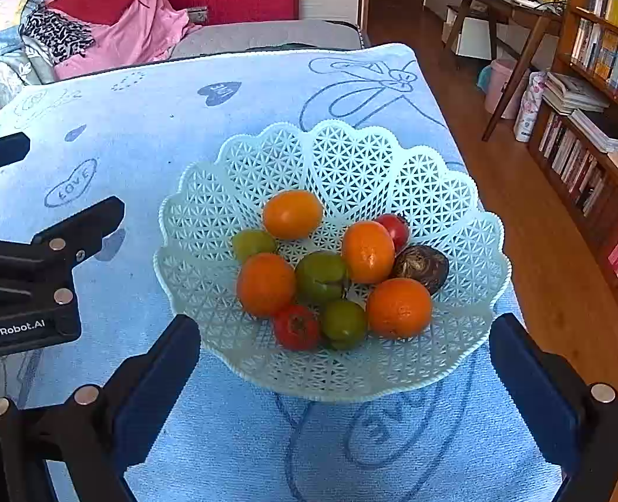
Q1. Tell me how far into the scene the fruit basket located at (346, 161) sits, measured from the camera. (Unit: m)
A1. 0.287

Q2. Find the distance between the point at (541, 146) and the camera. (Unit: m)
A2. 1.539

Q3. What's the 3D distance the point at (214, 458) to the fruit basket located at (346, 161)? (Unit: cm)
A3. 23.5

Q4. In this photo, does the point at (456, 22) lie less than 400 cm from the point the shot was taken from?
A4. Yep.

